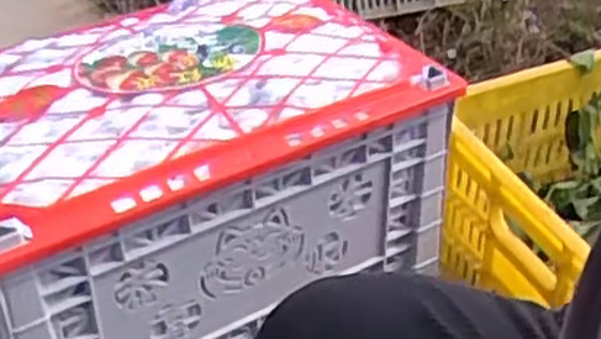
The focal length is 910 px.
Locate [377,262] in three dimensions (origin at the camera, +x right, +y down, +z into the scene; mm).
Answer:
(70, 84, 826)

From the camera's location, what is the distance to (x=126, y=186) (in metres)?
0.625

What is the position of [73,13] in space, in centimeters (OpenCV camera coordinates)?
(-43.8, -30.0, 175.0)

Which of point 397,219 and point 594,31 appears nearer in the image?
point 397,219

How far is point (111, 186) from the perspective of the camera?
2.044ft

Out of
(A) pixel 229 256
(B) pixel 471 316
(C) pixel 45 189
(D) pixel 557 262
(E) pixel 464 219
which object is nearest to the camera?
(B) pixel 471 316

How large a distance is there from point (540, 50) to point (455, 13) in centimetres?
15.5

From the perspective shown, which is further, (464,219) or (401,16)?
(401,16)

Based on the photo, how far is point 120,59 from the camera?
28.99 inches

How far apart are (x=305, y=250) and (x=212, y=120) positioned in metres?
0.154

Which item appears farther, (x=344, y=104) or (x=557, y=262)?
(x=557, y=262)

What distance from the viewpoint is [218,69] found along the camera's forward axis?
730 millimetres

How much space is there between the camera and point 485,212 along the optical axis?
934 millimetres

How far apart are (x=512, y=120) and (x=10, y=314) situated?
1.961 ft

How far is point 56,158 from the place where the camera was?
639 mm

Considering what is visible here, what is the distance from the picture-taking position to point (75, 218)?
0.606m

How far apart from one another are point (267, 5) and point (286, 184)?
0.653 ft

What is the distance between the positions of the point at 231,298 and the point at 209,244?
0.066 metres

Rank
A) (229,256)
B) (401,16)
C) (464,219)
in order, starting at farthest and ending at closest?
(401,16)
(464,219)
(229,256)

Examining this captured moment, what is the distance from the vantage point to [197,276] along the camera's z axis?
70.9cm

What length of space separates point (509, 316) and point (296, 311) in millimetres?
118

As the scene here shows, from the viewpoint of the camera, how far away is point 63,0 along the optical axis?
1763mm

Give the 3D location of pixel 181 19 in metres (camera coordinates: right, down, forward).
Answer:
(-0.104, -0.131, 0.796)
